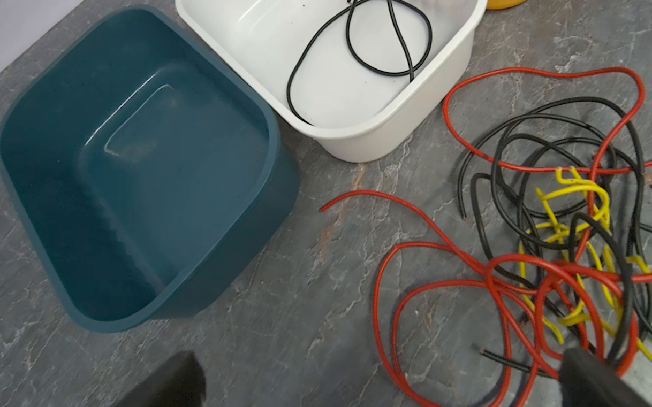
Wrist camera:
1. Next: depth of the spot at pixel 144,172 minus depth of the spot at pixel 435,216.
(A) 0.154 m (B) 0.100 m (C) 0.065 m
B
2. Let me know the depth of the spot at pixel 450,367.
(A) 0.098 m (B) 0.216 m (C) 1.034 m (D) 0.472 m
B
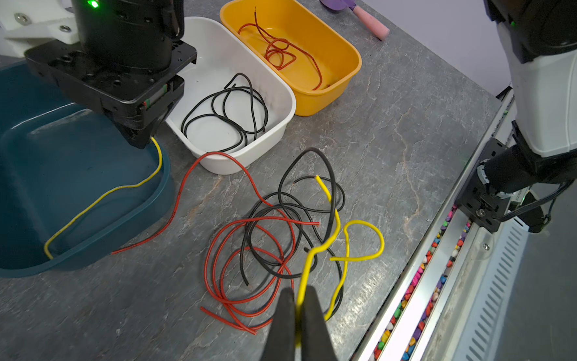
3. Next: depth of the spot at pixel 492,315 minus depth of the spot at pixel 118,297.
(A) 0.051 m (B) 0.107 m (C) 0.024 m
A
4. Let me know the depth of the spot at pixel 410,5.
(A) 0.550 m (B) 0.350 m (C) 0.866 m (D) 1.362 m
A
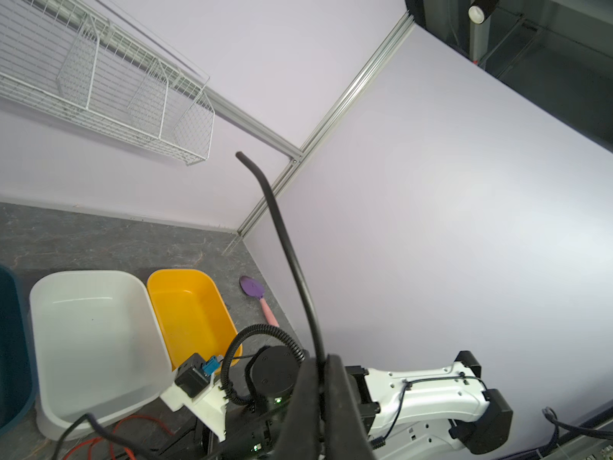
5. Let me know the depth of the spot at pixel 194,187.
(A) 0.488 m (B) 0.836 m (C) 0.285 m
B
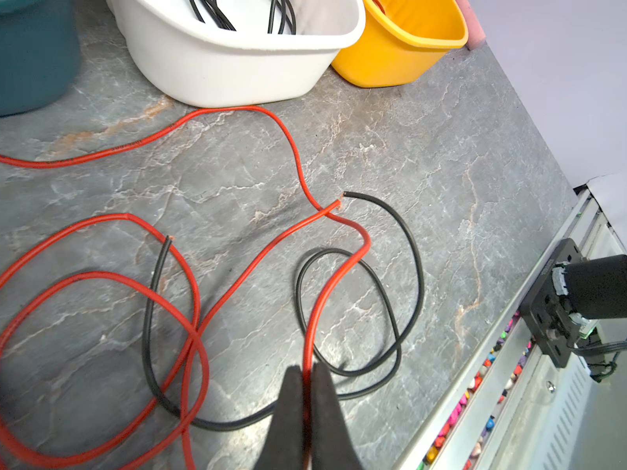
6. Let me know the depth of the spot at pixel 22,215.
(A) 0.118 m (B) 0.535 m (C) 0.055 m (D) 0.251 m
A
